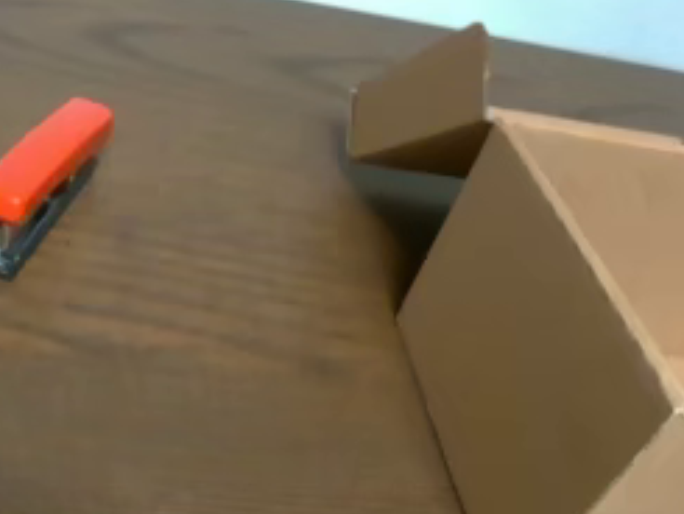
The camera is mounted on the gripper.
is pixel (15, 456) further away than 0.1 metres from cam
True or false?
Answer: True
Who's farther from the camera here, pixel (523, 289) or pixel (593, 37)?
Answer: Pixel (593, 37)
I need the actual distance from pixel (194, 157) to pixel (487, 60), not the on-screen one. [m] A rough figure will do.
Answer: Approximately 0.16 metres
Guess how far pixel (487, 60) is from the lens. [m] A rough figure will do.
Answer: Approximately 0.35 metres
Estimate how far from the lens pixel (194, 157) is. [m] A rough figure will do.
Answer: Approximately 0.44 metres
